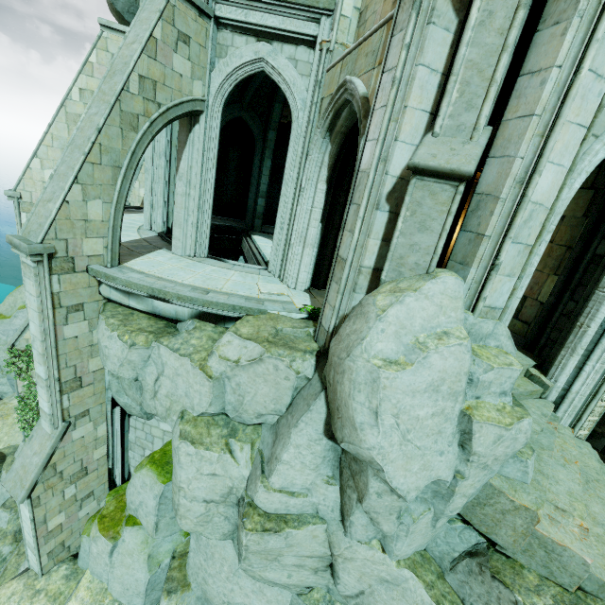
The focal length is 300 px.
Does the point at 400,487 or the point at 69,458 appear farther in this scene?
the point at 69,458

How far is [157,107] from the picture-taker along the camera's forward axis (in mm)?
7441

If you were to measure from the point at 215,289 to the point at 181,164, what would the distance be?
4244 millimetres

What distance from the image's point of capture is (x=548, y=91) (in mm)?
3578

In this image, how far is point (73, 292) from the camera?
23.6ft

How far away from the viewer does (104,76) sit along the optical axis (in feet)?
22.6

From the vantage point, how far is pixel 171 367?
6.35 metres

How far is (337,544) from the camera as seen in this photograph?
5.15 m

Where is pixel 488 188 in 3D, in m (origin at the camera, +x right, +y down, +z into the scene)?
(2.57, -1.57, 4.18)

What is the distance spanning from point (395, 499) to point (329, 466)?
1.57 metres

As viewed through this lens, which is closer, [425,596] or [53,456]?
[425,596]

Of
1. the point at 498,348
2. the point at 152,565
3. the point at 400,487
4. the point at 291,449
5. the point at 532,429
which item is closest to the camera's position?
the point at 400,487

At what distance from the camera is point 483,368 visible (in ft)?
13.4

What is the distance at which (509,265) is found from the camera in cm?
424

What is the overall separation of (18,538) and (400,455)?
1830 centimetres

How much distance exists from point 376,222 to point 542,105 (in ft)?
7.77

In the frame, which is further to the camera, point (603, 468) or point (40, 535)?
point (40, 535)

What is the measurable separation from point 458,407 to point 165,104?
9.15 meters

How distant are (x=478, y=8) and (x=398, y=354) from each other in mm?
4401

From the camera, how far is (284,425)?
18.2ft

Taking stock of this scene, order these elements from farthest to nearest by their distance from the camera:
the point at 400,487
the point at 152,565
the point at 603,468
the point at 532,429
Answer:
1. the point at 152,565
2. the point at 603,468
3. the point at 532,429
4. the point at 400,487

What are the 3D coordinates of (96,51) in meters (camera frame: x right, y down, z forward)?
(-6.84, -8.36, 10.07)

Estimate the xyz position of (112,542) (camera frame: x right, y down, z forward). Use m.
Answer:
(-5.01, 6.33, 7.99)
